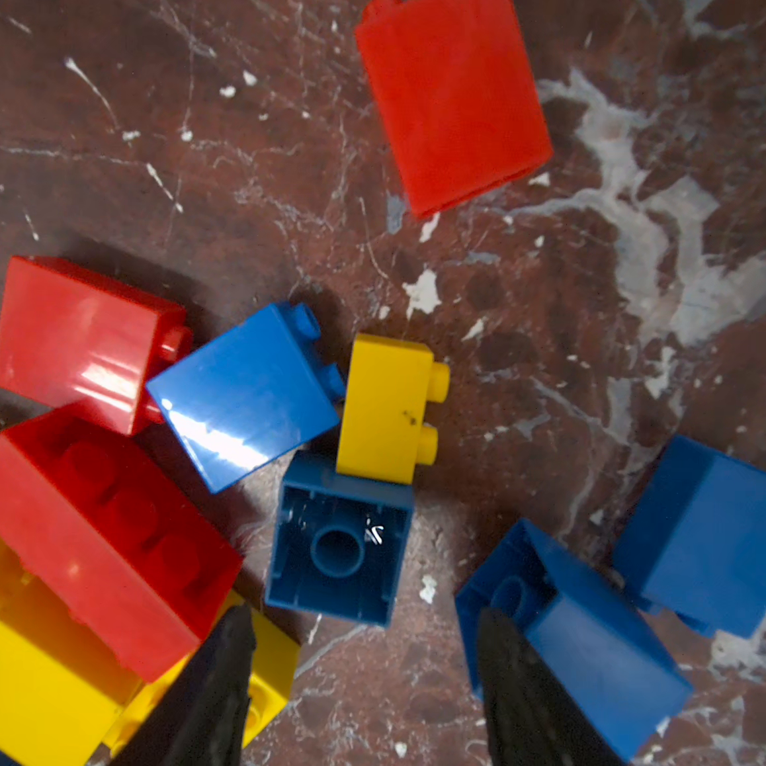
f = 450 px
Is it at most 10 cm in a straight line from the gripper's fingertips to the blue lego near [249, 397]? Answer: Yes
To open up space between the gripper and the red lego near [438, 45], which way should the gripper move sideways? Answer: left
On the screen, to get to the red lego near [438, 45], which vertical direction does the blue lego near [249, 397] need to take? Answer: up
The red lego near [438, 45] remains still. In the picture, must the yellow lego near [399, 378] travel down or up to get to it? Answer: up
